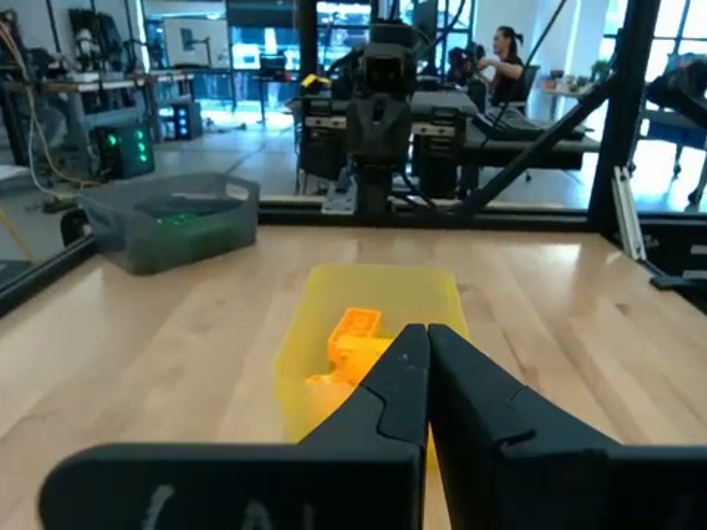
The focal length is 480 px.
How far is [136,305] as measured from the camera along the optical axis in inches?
19.64

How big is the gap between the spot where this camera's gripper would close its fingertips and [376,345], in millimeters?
263

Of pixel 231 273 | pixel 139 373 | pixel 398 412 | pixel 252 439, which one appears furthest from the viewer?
pixel 231 273

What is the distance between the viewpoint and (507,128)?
111.9 cm

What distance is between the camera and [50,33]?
4.20 meters

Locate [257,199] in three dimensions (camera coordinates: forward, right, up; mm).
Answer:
(655, -130, 89)

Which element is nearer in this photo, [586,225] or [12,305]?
[12,305]

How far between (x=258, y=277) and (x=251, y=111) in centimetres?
465.9

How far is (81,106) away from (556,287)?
4.64 metres

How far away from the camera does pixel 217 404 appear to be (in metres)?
0.36

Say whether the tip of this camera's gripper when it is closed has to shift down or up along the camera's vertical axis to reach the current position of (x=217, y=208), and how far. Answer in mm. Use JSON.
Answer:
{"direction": "up", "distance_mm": 105}

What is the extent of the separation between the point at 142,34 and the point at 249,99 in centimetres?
106.1

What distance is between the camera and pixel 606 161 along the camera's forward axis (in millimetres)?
706

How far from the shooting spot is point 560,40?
4.24m

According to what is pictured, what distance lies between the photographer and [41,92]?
403.6cm

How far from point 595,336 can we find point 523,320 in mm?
68

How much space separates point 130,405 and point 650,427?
14.81 inches

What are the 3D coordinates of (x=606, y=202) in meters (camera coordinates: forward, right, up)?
(0.715, 0.391, 0.097)

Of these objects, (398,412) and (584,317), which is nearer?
(398,412)

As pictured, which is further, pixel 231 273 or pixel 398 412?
pixel 231 273

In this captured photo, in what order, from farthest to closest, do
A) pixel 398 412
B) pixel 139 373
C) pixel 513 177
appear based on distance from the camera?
1. pixel 513 177
2. pixel 139 373
3. pixel 398 412

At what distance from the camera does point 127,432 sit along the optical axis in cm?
32.9

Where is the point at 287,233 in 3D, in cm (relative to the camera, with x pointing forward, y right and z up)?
(70.8, -9.5, 4.6)

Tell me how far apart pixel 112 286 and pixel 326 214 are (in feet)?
1.03

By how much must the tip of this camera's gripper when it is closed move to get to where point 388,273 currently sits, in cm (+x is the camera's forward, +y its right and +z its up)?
(32.4, 1.6, 1.3)

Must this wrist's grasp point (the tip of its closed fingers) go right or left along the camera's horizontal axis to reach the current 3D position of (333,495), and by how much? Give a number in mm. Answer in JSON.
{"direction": "left", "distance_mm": 18}

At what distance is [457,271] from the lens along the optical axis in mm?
580
